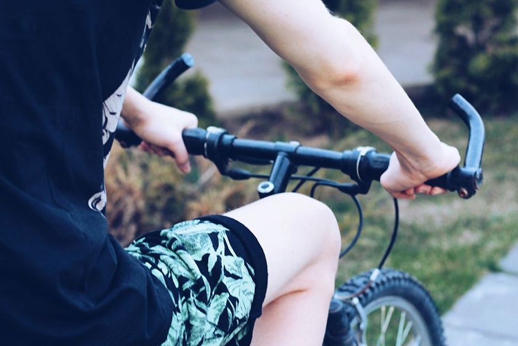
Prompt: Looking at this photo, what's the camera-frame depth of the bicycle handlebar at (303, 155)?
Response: 1.68 m.

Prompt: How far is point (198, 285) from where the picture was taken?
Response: 1.37 m.

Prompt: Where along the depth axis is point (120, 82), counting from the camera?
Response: 1.34 m.

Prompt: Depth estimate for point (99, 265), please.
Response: 1.30 m.

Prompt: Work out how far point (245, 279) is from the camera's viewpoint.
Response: 1.39 m.

